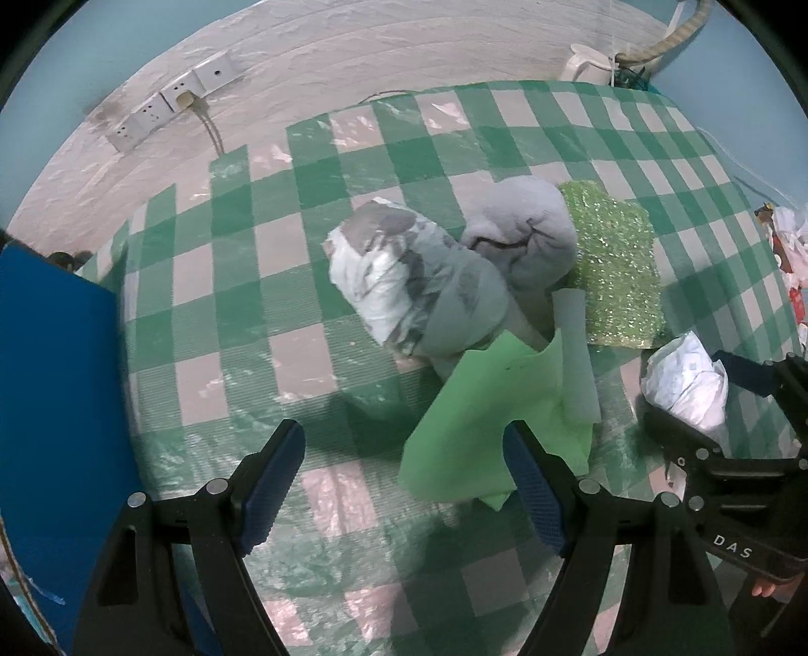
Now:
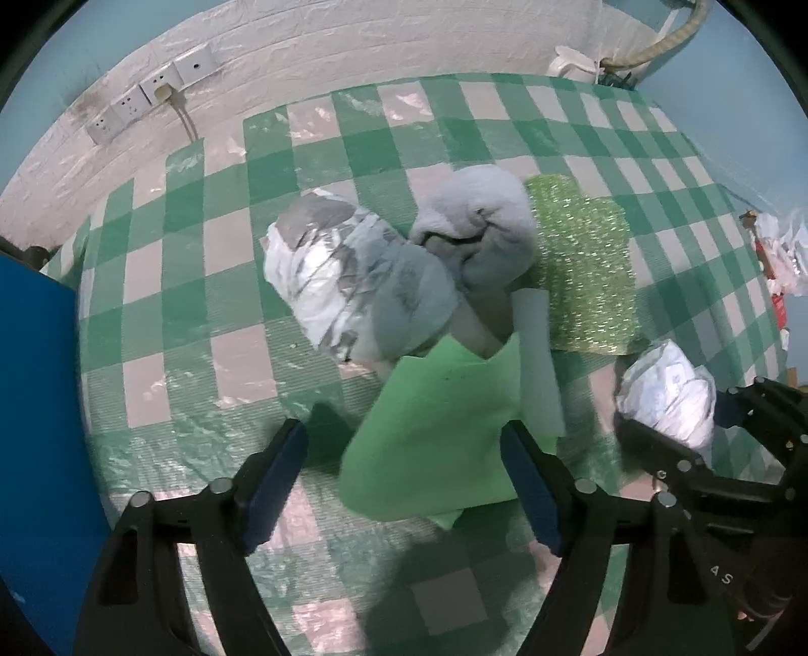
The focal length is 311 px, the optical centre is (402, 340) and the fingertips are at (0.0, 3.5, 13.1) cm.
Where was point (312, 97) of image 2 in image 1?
[352, 105]
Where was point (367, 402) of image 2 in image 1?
[424, 394]
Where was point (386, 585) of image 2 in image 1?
[436, 568]
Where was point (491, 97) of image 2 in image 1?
[521, 104]
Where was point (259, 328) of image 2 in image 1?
[318, 327]
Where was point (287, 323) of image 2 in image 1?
[346, 322]
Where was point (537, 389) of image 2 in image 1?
[576, 380]
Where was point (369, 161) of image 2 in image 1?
[413, 168]
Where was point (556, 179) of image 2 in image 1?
[586, 184]
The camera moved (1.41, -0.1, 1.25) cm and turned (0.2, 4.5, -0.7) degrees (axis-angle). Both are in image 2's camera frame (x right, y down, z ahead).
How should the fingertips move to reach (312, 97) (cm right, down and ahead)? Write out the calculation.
Match in image 1: (352, 105)
Lens distortion: too large to triangulate
Depth ≈ 14.9 cm
Right of the camera ≈ -5.8 cm
Down from the camera ≈ -15.7 cm
From the fingertips = (right, down, depth) - fingertips = (-5.8, -15.7, 14.9) - (0.0, 3.5, 13.1) = (-5.8, -19.2, 1.8) cm
Between the fingers? no
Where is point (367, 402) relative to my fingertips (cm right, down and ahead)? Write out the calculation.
Match in image 1: (424, 394)
Lens distortion: small
Without the rotation = (424, 394) rotated by (-0.2, -4.5, 0.7) degrees = (399, 395)
Shift in x = 399 - 367 = 32 px
Pixels from centre = 399 - 402 = -3 px
Depth = (focal length * move right - pixels from centre * move ahead) / shift = (311 * 1.41 - (-3) * 1.25) / 32 = (438.51 - (-3.75)) / 32 = 442.26 / 32 = 13.8 cm
Right of the camera = (x - centre x) * depth / focal length = (367 - 402) * 13.8 / 311 = -1.6 cm
Down from the camera = (y - centre y) * depth / focal length = (402 - 340) * 13.8 / 311 = 2.8 cm
From the fingertips = (right, down, depth) - fingertips = (-1.6, 2.8, 13.8) - (0.0, 3.5, 13.1) = (-1.6, -0.7, 0.7) cm
Between the fingers? maybe
